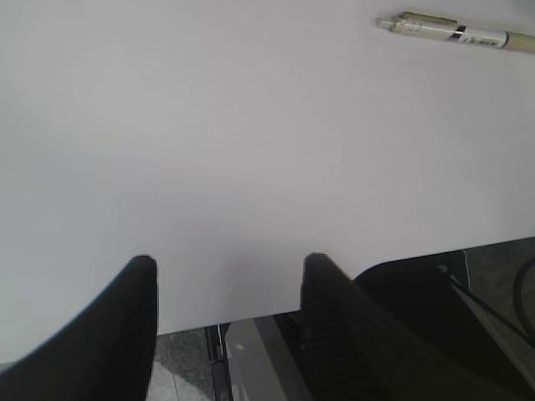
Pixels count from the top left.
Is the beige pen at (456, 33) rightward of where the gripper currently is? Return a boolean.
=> true
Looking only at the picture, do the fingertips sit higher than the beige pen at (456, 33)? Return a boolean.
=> false
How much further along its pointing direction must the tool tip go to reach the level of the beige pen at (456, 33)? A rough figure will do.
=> 0.26 m
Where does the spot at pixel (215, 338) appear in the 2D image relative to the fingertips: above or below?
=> below
